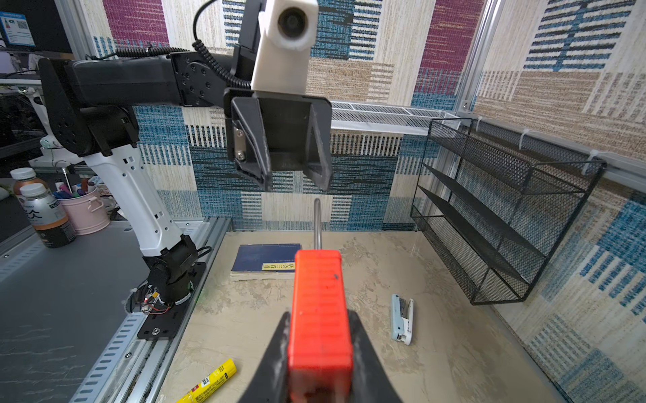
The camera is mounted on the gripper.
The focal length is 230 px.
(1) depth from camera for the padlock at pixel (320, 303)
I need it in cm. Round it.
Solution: 8 cm.
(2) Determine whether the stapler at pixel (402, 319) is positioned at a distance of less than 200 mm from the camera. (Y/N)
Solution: N.
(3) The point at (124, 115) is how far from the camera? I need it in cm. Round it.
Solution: 36 cm.
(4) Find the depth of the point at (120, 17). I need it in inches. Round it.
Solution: 21 in.
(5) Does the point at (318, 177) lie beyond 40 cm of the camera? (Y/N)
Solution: N.
